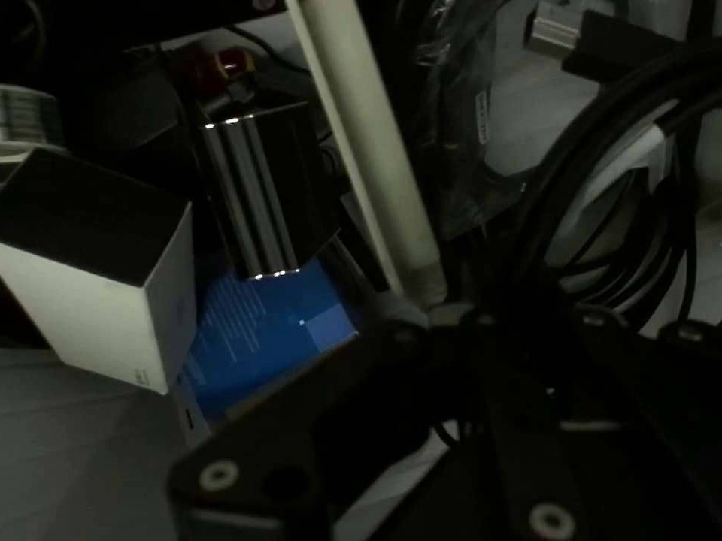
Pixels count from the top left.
white box position in the image: [80, 294]
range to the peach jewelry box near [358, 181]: not found
camera-to-blue box distance: 0.324 meters
